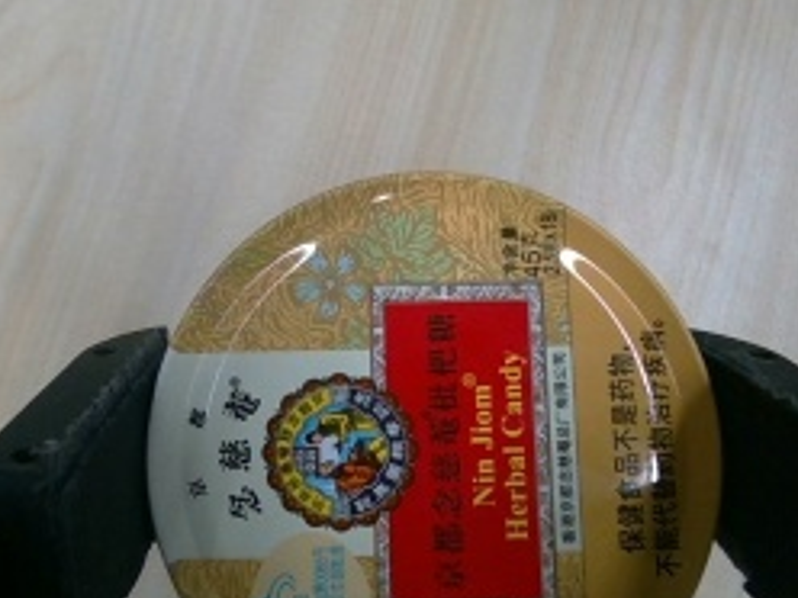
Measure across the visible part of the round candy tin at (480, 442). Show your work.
Real size ≈ 6.6 cm
Edge pixels: (149, 442), (715, 442)
Size in the image = 715 - 149 = 566 px
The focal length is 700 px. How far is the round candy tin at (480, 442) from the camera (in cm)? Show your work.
Depth = focal length * real size / size in the image = 700 * 6.6 / 566 = 8.2 cm
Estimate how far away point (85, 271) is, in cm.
18.1
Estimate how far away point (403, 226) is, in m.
0.082
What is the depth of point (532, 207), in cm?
8.3
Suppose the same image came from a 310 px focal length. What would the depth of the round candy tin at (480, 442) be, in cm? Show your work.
Depth = focal length * real size / size in the image = 310 * 6.6 / 566 = 3.6 cm
